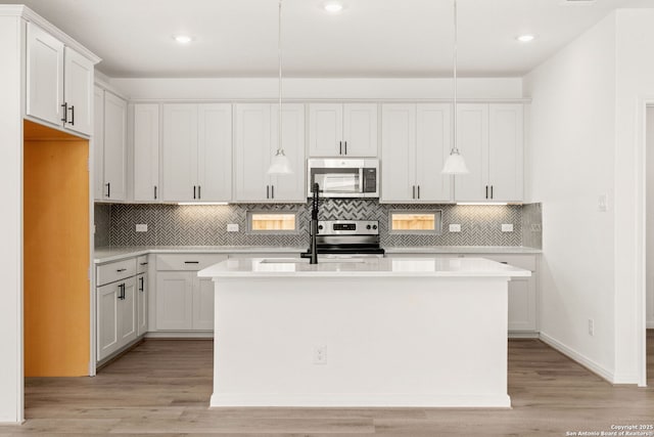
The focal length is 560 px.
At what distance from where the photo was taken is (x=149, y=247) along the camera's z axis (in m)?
6.01

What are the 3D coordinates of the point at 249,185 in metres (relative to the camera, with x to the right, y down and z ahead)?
(-0.79, -0.33, 5.70)

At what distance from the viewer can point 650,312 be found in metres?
6.06

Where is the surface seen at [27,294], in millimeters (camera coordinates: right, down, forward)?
(-2248, 567, 4180)

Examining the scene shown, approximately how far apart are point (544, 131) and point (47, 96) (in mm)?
4251

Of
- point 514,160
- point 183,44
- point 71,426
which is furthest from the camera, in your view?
point 514,160

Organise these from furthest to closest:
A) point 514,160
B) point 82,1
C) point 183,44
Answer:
point 514,160 → point 183,44 → point 82,1

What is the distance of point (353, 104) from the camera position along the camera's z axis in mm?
5695

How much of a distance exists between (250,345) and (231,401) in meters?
0.37

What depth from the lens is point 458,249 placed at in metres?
5.60

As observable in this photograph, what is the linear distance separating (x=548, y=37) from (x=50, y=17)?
393cm

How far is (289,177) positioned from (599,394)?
11.0ft

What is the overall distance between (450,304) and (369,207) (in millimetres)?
2612

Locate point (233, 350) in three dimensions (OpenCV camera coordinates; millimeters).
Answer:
(-590, 832, 3521)

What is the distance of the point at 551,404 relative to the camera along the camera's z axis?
353cm

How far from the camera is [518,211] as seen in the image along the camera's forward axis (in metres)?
6.06

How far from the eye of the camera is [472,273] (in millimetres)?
3326

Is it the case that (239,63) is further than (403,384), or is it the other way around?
(239,63)

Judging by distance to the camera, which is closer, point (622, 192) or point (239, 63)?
point (622, 192)

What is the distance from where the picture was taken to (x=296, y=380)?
352cm

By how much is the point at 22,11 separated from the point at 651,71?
4.17 m

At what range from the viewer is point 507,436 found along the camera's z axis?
3021 millimetres

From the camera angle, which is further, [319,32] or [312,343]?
[319,32]
